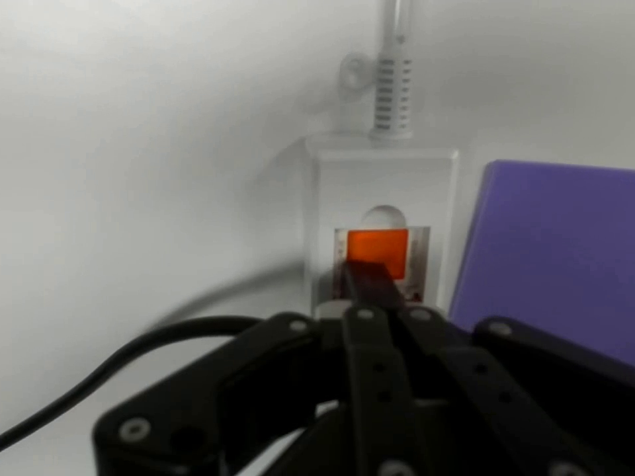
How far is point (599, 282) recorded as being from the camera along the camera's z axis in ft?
0.765

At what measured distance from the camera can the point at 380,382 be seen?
9.4 cm

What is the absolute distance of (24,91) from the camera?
0.579 ft

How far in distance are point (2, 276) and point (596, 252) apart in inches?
10.37

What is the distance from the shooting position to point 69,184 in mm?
191

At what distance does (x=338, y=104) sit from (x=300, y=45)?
2.6cm

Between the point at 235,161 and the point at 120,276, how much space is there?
0.241 feet

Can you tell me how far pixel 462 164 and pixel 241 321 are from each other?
116mm

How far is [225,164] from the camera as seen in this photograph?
0.639ft

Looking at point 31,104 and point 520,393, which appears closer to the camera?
point 520,393

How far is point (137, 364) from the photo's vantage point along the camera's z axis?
0.226 m

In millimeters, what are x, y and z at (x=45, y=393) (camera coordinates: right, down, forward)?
(-133, 76, 227)

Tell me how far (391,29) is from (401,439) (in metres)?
0.153

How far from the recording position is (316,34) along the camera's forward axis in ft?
0.590

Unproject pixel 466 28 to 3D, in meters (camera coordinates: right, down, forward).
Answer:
(0.055, -0.078, 0.185)

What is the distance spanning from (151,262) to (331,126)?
0.097 meters

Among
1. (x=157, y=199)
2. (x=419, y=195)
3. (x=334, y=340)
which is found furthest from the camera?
(x=157, y=199)

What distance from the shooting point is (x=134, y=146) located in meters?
0.188

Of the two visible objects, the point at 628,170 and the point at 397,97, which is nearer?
the point at 397,97

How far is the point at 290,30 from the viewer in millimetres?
179

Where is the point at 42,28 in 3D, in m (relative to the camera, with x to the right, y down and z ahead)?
(-0.100, -0.076, 0.169)

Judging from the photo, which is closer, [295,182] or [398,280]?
[398,280]

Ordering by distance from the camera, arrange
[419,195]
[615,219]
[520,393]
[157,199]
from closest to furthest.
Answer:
[520,393], [419,195], [157,199], [615,219]
